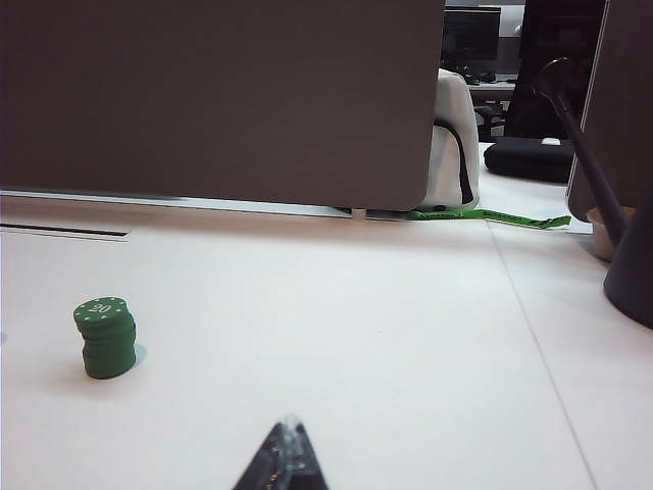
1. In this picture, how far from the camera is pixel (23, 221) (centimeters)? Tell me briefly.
I'd estimate 72.0 centimeters.
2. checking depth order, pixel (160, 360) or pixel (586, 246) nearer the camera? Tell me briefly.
Should be pixel (160, 360).
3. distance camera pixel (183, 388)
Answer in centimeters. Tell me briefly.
37.3 centimeters.
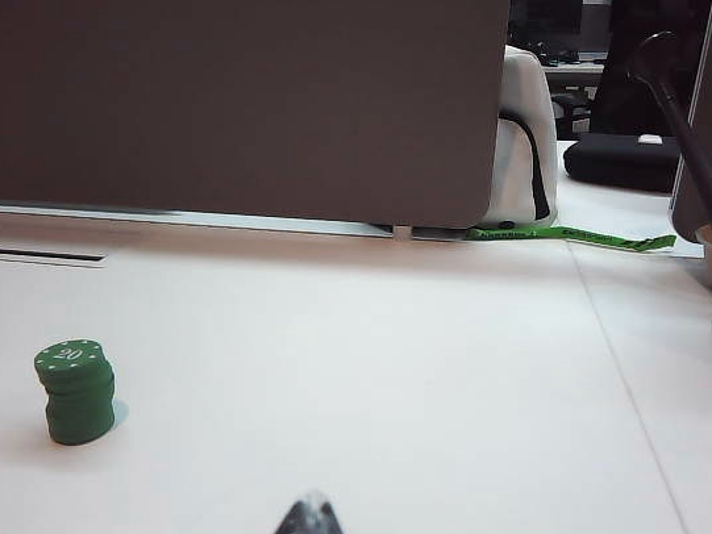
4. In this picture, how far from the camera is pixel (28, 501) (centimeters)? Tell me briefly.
I'd estimate 34.0 centimeters.
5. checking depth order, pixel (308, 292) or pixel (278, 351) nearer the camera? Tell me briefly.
Should be pixel (278, 351).
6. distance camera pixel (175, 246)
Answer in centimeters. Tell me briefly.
71.5 centimeters.
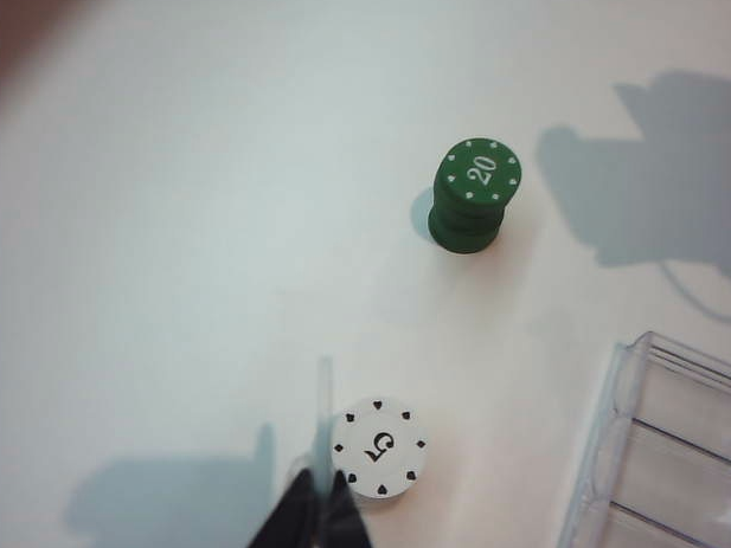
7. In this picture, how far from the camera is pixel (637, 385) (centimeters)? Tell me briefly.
I'd estimate 27.5 centimeters.
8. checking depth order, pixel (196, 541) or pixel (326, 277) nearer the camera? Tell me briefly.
Should be pixel (196, 541).
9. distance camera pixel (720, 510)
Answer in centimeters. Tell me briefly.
25.1 centimeters.
